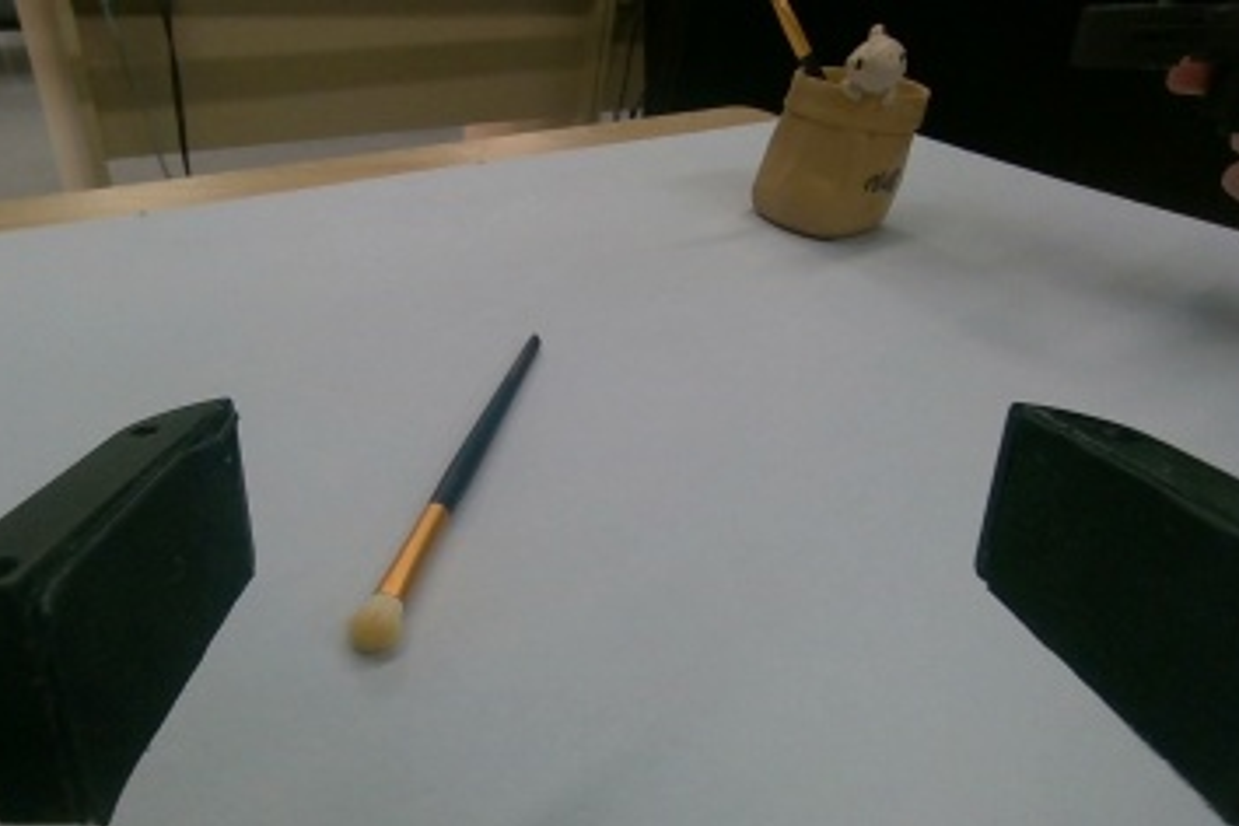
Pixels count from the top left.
- Tell me the distance from the camera to the tan sack-shaped pot. Measure in inches. Format: JSON
- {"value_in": 16.0}
- What distance separates the brush seen at (379, 617) from the tan sack-shaped pot seen at (827, 183) (inches)? Format: JSON
- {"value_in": 13.6}
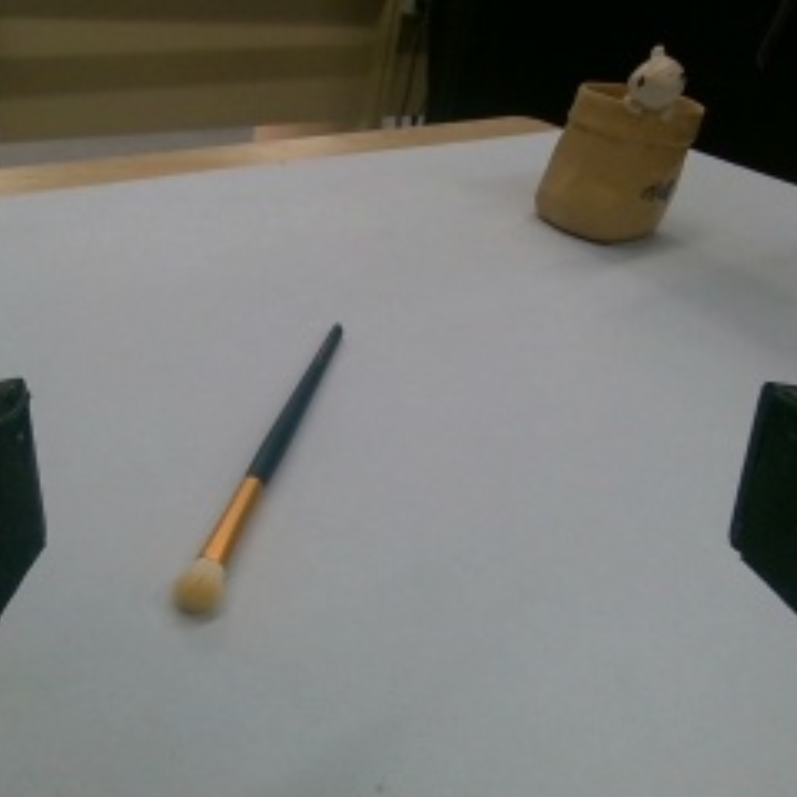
- Tell me the distance from the camera to the tan sack-shaped pot. Measure in inches. Format: JSON
- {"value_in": 15.8}
- What distance separates the brush seen at (200, 579) from the tan sack-shaped pot seen at (622, 144) (inches)? Format: JSON
- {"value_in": 13.8}
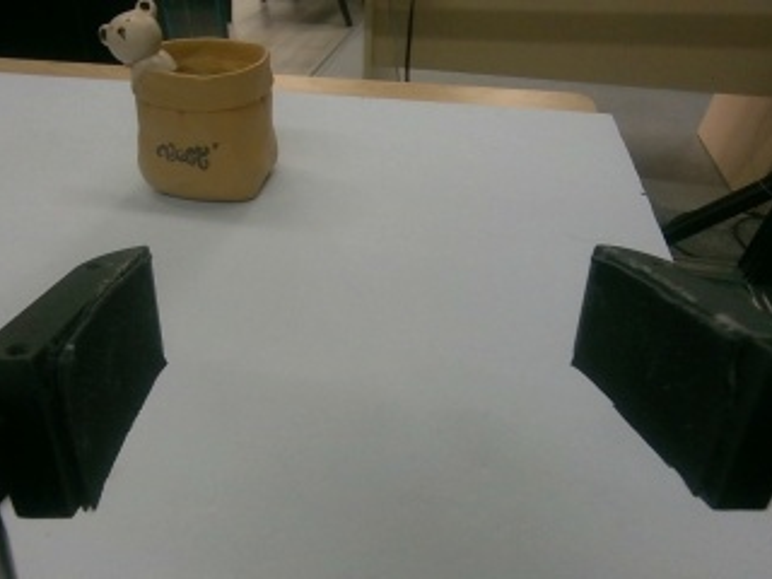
- Tell me the distance from the camera to the tan bear-trimmed ceramic pot. Measure in inches. Format: JSON
- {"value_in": 11.4}
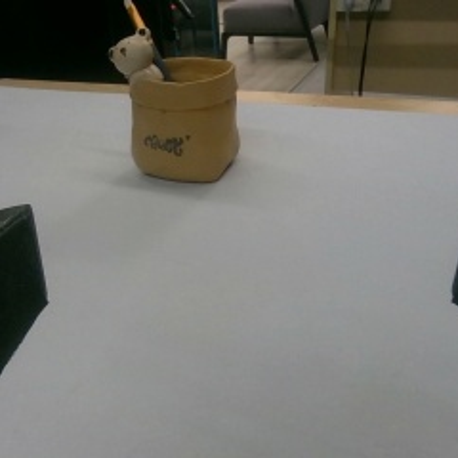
- Tell me the distance from the camera to the tan fabric-look pot. Measure in inches. Format: JSON
- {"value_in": 11.1}
